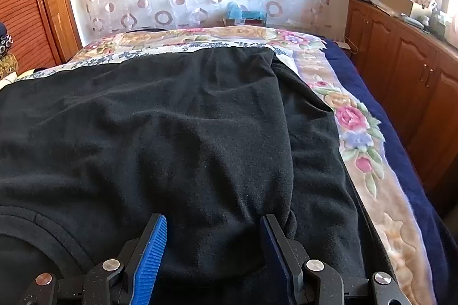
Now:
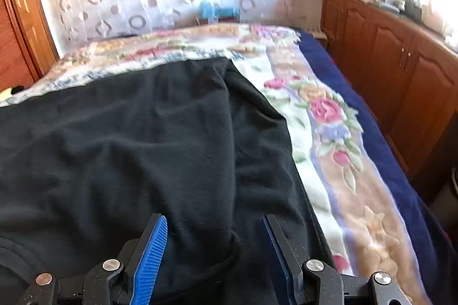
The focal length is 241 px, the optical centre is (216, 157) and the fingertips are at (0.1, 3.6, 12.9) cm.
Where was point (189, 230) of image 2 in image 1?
[248, 209]
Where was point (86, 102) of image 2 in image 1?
[127, 77]
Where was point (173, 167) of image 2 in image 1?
[232, 142]
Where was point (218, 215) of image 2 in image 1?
[277, 195]
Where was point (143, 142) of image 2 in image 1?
[195, 116]
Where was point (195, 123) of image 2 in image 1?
[249, 104]
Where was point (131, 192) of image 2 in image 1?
[186, 164]
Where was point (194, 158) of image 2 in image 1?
[252, 135]
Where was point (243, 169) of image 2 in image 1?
[297, 153]
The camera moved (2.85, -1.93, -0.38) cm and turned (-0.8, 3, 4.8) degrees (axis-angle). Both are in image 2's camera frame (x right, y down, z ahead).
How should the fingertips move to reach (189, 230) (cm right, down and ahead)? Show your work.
In image 1: (248, 209)
Lens distortion: small
Without the rotation = (248, 209) rotated by (0.8, -3, -4.8) degrees = (239, 203)
Shift in x = 239 - 189 = 50 px
Pixels from centre = 239 - 216 = 23 px
Depth = (focal length * move right - pixels from centre * move ahead) / shift = (241 * 2.85 - 23 * (-0.38)) / 50 = (686.85 - (-8.74)) / 50 = 695.59 / 50 = 13.9 cm
Right of the camera ~ -1.6 cm
Down from the camera ~ 4.4 cm
Offset = (right, down, depth) - fingertips = (-1.6, 4.4, 13.9) - (0.1, 3.6, 12.9) = (-1.7, 0.8, 1.0) cm
Would the fingertips close on that exact spot? maybe
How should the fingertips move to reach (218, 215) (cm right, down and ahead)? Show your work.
In image 1: (277, 195)
Lens distortion: small
Without the rotation = (277, 195) rotated by (0.8, -3, -4.8) degrees = (266, 186)
Shift in x = 266 - 218 = 48 px
Pixels from centre = 266 - 216 = 50 px
Depth = (focal length * move right - pixels from centre * move ahead) / shift = (241 * 2.85 - 50 * (-0.38)) / 48 = (686.85 - (-19)) / 48 = 705.85 / 48 = 14.7 cm
Right of the camera = (x - centre x) * depth / focal length = (218 - 216) * 14.7 / 241 = 0.1 cm
Down from the camera = (y - centre y) * depth / focal length = (215 - 157) * 14.7 / 241 = 3.5 cm
Offset = (right, down, depth) - fingertips = (0.1, 3.5, 14.7) - (0.1, 3.6, 12.9) = (0.0, -0.1, 1.8) cm
Would the fingertips close on that exact spot? no
